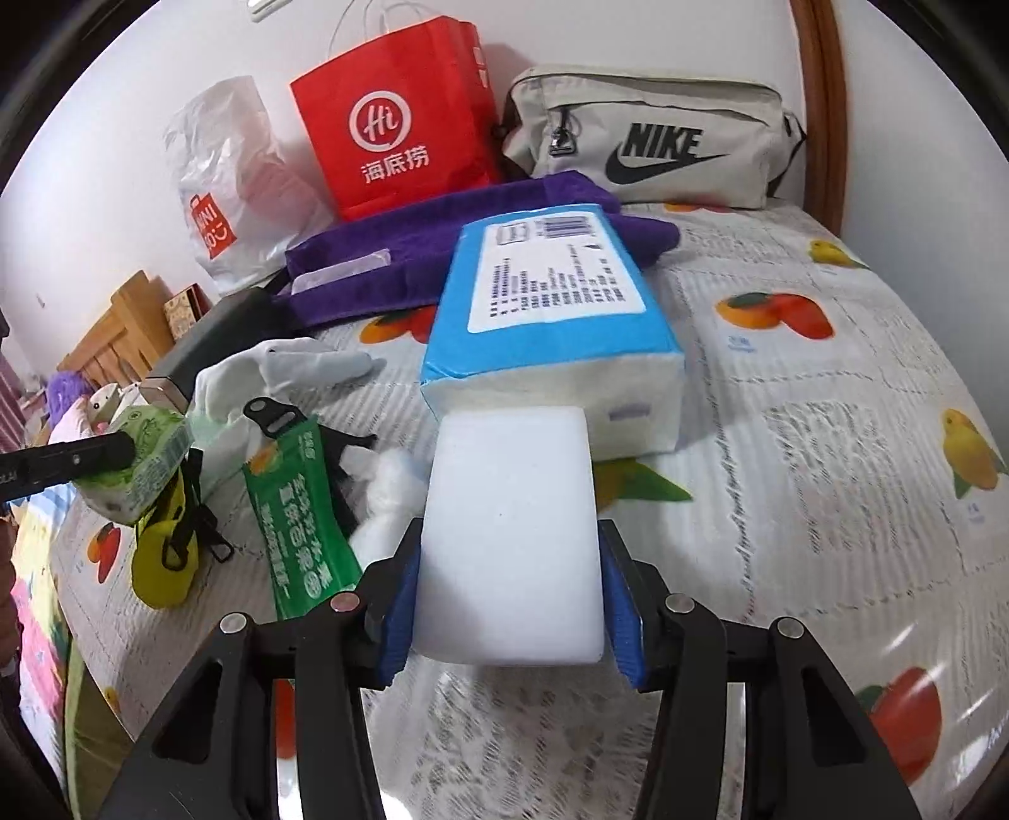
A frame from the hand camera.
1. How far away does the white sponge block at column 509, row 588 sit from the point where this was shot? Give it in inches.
3.5 inches
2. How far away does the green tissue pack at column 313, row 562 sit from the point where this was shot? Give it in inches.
5.3 inches
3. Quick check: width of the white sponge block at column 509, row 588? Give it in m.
0.048 metres
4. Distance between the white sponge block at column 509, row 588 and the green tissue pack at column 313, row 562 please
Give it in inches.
3.6 inches
